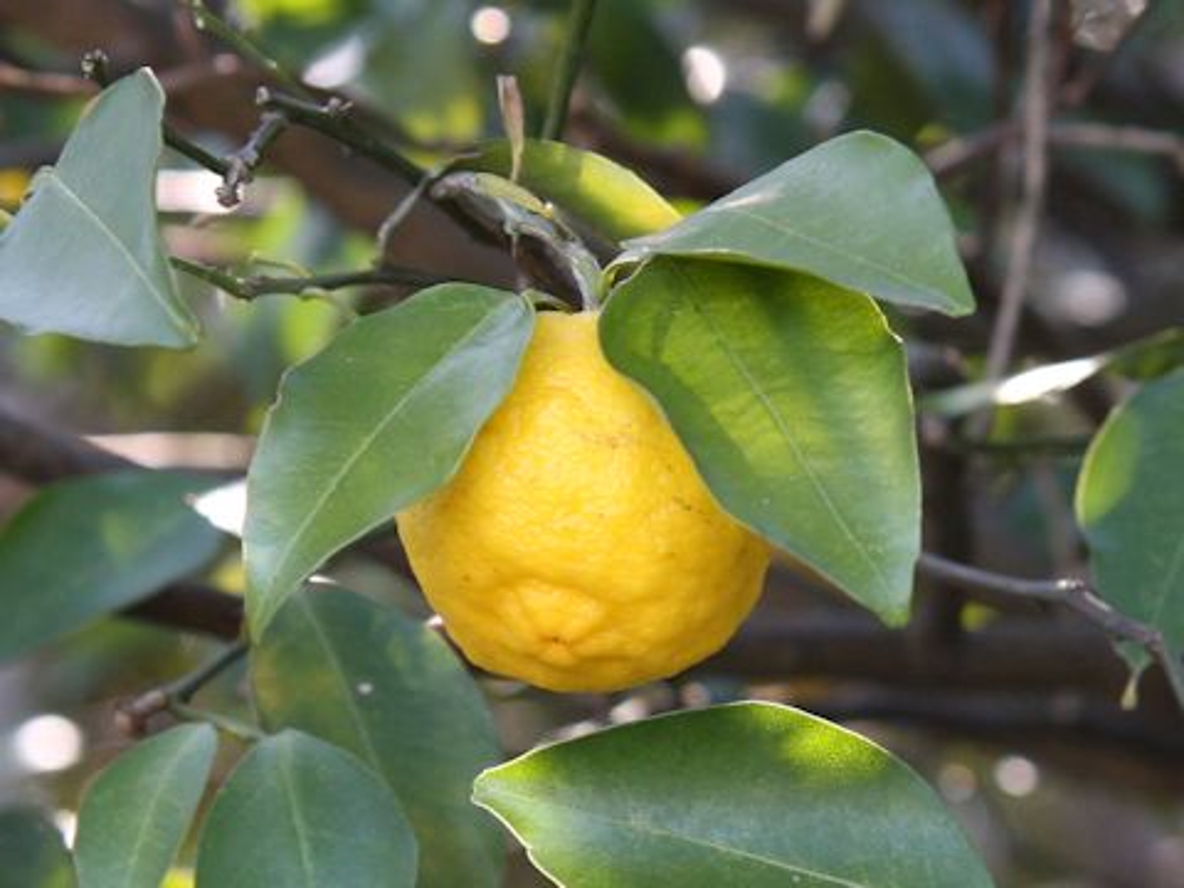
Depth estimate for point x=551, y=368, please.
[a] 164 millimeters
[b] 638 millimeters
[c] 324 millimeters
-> [b] 638 millimeters
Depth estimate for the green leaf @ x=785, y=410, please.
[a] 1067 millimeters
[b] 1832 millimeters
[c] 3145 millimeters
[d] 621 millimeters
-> [d] 621 millimeters
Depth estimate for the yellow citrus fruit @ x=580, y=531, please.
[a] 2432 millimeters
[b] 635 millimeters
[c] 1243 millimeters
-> [b] 635 millimeters
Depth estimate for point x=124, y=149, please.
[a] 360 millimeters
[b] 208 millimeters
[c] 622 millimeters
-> [c] 622 millimeters
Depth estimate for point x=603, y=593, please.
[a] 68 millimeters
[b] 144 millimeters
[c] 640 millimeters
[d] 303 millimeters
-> [c] 640 millimeters
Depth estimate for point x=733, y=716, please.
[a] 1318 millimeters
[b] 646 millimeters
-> [b] 646 millimeters
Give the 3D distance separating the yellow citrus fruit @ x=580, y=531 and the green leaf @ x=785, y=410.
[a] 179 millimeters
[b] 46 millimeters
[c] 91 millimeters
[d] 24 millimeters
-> [b] 46 millimeters
